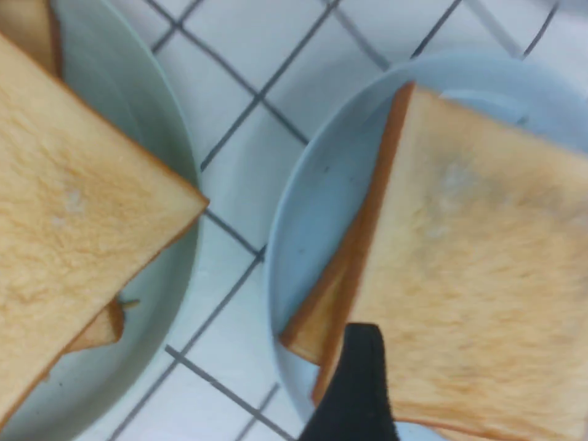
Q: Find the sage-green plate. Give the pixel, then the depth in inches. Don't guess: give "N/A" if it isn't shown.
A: [132, 103], 8 inches
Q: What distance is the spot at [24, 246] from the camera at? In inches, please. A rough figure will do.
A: Roughly 7 inches.
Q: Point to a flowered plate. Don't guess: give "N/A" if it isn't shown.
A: N/A
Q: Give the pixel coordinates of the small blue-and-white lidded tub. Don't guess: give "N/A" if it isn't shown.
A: N/A
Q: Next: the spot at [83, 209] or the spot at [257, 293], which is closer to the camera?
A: The spot at [83, 209].
